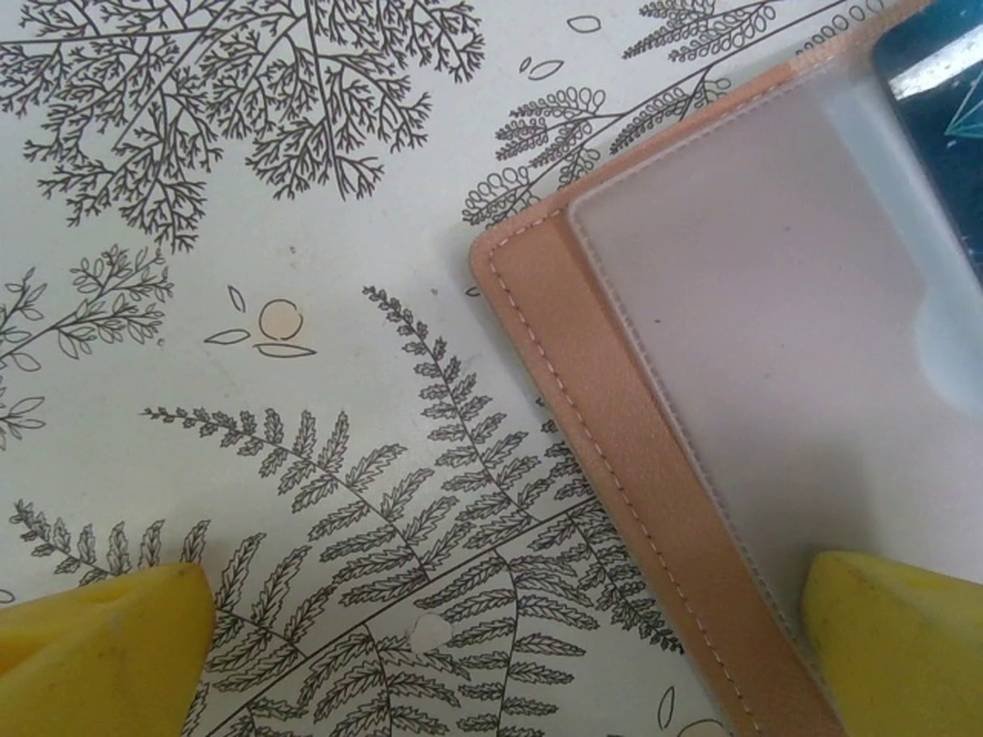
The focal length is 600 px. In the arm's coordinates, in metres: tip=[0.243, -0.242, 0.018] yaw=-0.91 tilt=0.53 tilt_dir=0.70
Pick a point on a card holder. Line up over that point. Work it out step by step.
Card holder: at (607, 461)
Going straight down, the gripper lands at: (508, 579)
Error right in the image ≈ 0.016 m
Error up in the image ≈ 0.019 m
Image right, in the arm's axes = (cos(yaw), sin(yaw)) = (cos(-0.91), sin(-0.91)) = (0.614, -0.790)
Image up, in the arm's axes = (-sin(yaw), cos(yaw)) = (0.790, 0.614)
Move = error right × image right + error up × image up = 0.016 × (0.614, -0.790) + 0.019 × (0.790, 0.614) = (0.025, -0.001) m
Target = tip + move = (0.243, -0.242) + (0.025, -0.001) = (0.268, -0.243) m
Length of the move = √(0.025² + (-0.001)²) = 0.025 m
Lined up already (within 0.02 m)? 0.025 ≥ 0.02, so no
